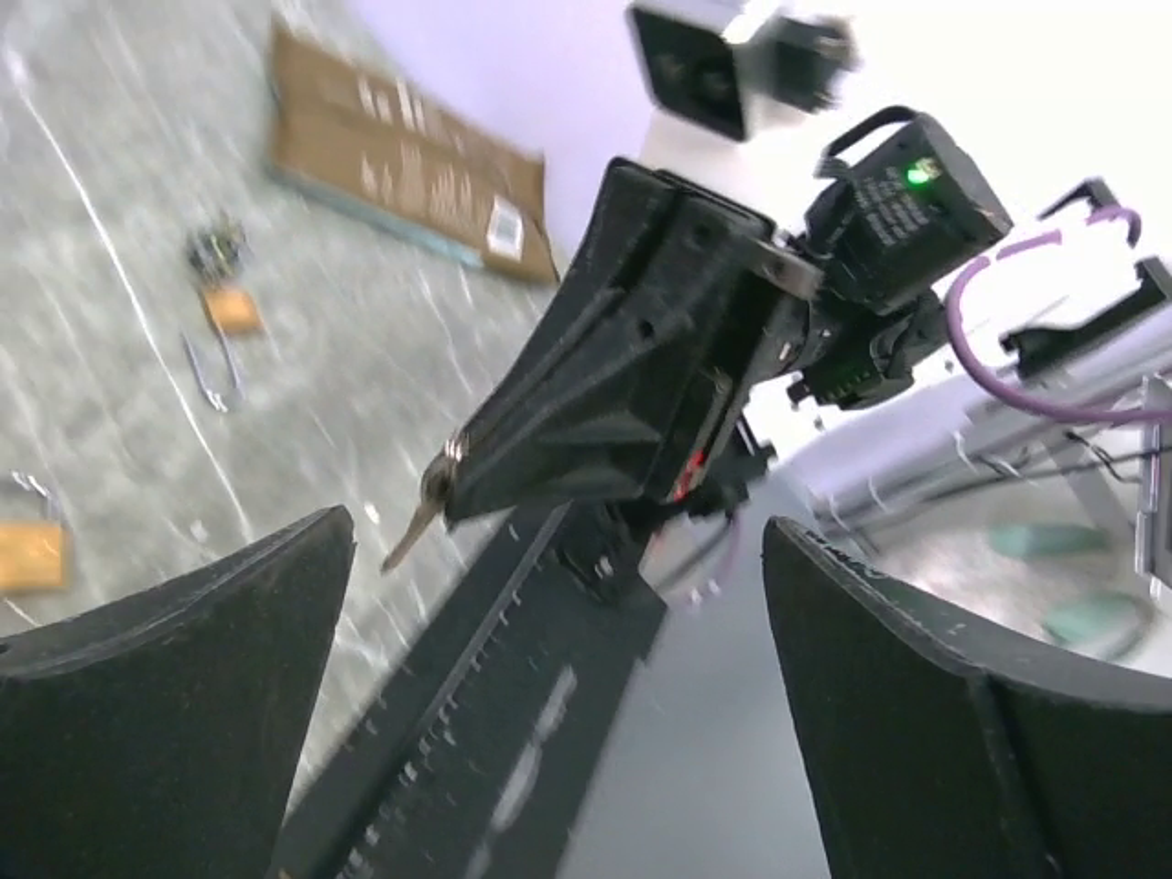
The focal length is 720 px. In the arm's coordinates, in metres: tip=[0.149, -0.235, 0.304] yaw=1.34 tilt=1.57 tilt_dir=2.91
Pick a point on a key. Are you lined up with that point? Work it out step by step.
Key: pixel (436, 477)
Where the gripper would land if lowered straight down: (159, 793)
Error right in the picture ~ -0.002 m
Error up in the picture ~ 0.045 m
Picture right, in the arm's axes = (cos(yaw), sin(yaw)) = (cos(1.34), sin(1.34)) = (0.229, 0.973)
Picture up, in the arm's axes = (-sin(yaw), cos(yaw)) = (-0.973, 0.229)
Move = error right * picture right + error up * picture up = -0.002 * (0.229, 0.973) + 0.045 * (-0.973, 0.229) = (-0.044, 0.008) m
Goal = tip + move = (0.149, -0.235) + (-0.044, 0.008) = (0.105, -0.227) m
Length of the move = sqrt((-0.044)**2 + 0.008**2) = 0.045 m
Lined up (within 0.02 m)? 0.045 >= 0.02, so no
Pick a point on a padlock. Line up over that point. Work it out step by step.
Padlock: pixel (30, 541)
Where the gripper would land if lowered straight down: (159, 793)
Error right in the picture ~ -0.094 m
Error up in the picture ~ 0.090 m
Picture right, in the arm's axes = (cos(yaw), sin(yaw)) = (cos(1.34), sin(1.34)) = (0.229, 0.973)
Picture up, in the arm's axes = (-sin(yaw), cos(yaw)) = (-0.973, 0.229)
Move = error right * picture right + error up * picture up = -0.094 * (0.229, 0.973) + 0.090 * (-0.973, 0.229) = (-0.109, -0.071) m
Goal = tip + move = (0.149, -0.235) + (-0.109, -0.071) = (0.040, -0.306) m
Length of the move = sqrt((-0.109)**2 + (-0.071)**2) = 0.130 m
Lined up before the move (within 0.02 m)? 0.130 >= 0.02, so no
